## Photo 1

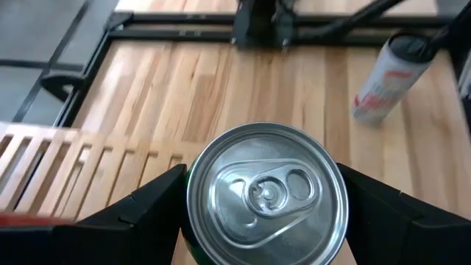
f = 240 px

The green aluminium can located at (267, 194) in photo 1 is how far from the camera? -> 0.091 m
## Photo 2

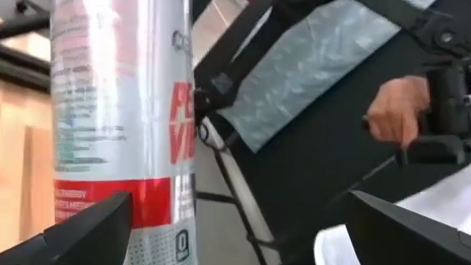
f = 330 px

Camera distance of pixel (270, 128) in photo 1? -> 0.106 m
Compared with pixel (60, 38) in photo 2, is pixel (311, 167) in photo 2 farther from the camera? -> yes
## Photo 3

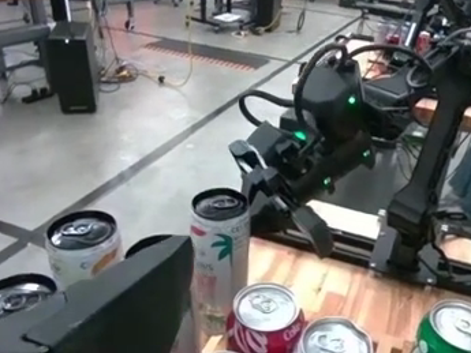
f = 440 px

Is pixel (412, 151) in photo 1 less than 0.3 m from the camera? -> no
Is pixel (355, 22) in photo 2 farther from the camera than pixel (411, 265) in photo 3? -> yes
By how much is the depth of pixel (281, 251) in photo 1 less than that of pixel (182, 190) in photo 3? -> 2.725 m
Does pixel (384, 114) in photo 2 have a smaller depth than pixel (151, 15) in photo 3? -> yes
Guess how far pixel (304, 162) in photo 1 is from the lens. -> 0.098 m
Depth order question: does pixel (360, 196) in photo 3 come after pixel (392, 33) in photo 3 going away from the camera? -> yes
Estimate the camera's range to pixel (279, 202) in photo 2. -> 2.194 m
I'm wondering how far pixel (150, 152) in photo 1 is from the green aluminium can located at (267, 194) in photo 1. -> 0.193 m
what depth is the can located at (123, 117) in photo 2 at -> 0.122 m
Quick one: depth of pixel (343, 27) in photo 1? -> 0.465 m
